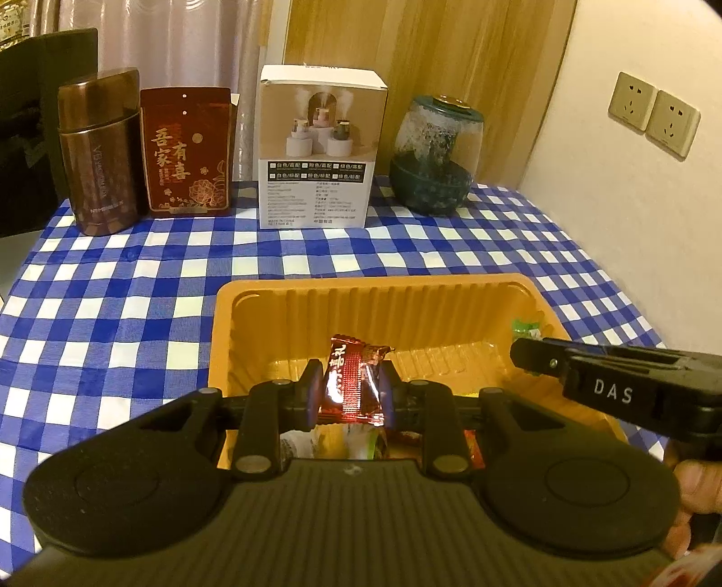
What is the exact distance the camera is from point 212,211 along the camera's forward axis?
394mm

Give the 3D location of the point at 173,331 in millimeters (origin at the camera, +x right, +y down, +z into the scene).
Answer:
(-156, 40, 264)

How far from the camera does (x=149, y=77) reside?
3.010 ft

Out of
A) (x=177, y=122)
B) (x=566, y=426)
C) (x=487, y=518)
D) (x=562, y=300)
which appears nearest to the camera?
(x=487, y=518)

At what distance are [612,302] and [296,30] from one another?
60.2 centimetres

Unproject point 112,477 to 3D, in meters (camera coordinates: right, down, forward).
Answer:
(-0.047, 0.038, 0.045)

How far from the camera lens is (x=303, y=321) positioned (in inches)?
10.04

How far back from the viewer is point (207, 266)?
1.093 ft

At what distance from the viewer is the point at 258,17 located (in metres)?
0.871

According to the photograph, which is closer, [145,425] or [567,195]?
[145,425]

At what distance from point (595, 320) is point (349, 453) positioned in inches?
14.84

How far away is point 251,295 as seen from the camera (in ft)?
0.776

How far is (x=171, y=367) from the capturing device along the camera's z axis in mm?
238

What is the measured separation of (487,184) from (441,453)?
66.5 centimetres

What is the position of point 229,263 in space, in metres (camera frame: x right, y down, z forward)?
(-0.130, -0.023, 0.341)

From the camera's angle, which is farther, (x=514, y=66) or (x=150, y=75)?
(x=150, y=75)

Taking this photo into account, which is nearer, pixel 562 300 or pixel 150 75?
pixel 562 300

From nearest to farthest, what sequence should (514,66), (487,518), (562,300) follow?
1. (487,518)
2. (562,300)
3. (514,66)

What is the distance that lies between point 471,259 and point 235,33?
1143 mm

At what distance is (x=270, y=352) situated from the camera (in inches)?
10.26

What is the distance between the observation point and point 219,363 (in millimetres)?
186

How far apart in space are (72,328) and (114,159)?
0.640 feet

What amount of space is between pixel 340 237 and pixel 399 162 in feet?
0.491
